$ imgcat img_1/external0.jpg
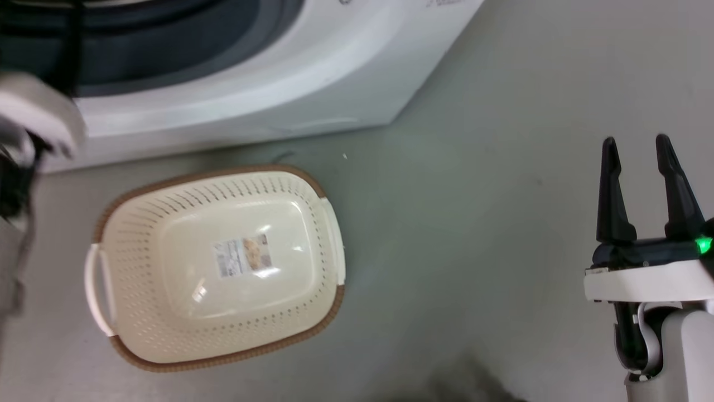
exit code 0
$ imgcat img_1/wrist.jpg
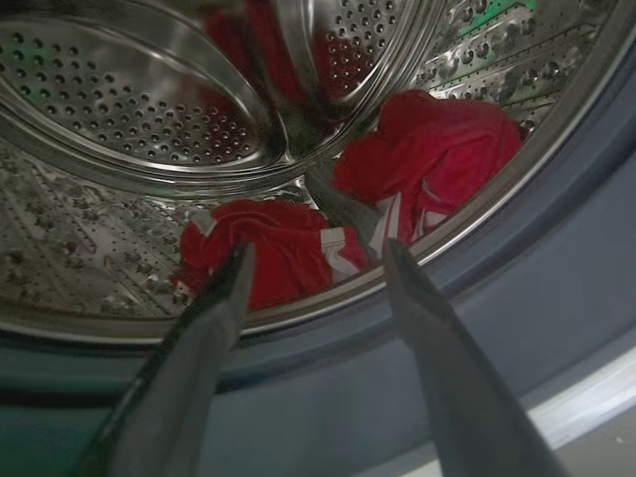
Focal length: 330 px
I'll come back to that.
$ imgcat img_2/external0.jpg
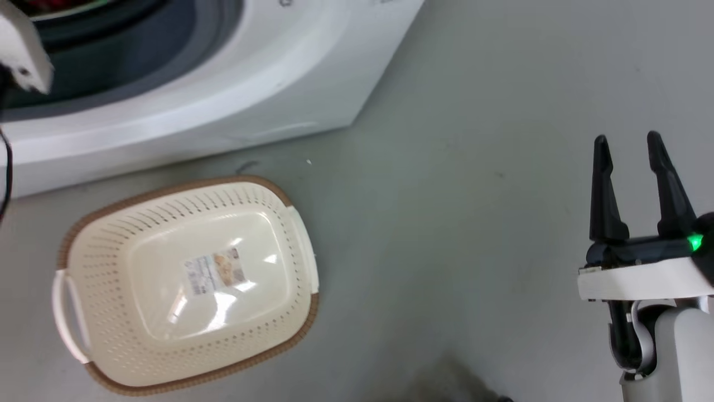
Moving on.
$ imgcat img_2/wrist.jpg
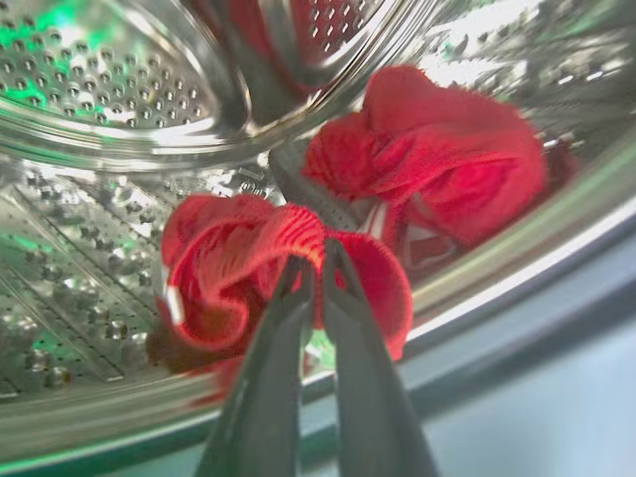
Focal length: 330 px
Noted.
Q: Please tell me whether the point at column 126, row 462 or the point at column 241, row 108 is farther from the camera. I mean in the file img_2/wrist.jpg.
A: point at column 241, row 108
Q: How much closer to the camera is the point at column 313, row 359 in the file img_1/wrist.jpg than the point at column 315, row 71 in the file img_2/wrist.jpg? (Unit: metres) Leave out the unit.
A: 0.183
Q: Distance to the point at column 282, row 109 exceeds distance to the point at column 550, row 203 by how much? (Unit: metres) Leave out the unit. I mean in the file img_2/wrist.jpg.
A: 0.231
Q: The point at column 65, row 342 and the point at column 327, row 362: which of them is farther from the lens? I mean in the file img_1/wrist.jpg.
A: point at column 327, row 362
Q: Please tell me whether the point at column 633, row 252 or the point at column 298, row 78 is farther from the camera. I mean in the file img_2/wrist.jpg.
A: point at column 298, row 78
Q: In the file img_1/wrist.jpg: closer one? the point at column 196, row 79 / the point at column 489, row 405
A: point at column 489, row 405
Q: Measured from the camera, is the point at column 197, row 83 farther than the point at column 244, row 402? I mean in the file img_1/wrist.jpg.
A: yes
